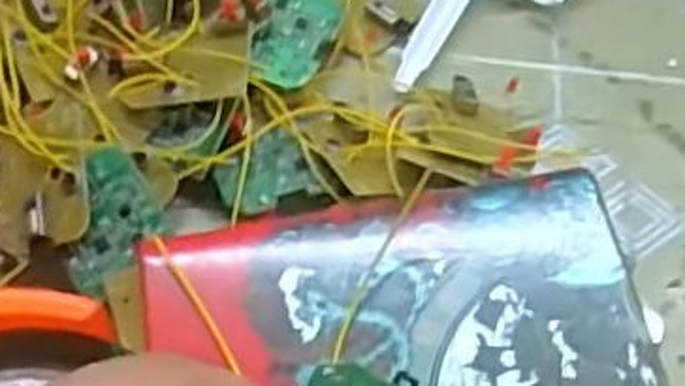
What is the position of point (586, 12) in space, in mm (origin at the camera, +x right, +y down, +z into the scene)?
(91, -67, 391)

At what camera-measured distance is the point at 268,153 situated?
346mm

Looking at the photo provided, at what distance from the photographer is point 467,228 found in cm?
23.9

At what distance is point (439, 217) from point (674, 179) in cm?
14.4

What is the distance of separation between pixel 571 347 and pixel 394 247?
0.144 ft

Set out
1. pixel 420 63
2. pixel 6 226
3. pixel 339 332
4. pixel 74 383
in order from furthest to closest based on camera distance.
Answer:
pixel 420 63
pixel 6 226
pixel 339 332
pixel 74 383

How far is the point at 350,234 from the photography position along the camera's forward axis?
0.241m

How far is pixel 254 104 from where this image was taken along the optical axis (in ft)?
1.143

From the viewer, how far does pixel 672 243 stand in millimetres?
341

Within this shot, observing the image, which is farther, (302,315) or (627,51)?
(627,51)

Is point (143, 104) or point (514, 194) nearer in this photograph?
point (514, 194)

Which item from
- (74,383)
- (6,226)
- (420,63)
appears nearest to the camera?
(74,383)

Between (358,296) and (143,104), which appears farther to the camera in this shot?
(143,104)

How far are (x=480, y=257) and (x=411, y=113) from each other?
11.7 cm

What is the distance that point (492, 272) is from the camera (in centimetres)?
23.3

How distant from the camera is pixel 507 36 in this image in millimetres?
384

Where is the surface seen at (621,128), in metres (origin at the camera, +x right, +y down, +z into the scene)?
(0.097, -0.022, 0.363)

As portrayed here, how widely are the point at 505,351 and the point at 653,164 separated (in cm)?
15.5

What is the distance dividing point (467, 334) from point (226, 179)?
13.5cm

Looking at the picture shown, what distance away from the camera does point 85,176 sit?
0.325 metres

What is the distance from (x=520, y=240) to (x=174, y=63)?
15.8cm

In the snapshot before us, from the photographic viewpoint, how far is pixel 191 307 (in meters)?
0.230

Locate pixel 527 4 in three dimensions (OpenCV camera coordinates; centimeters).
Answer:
(6.9, -7.0, 39.1)
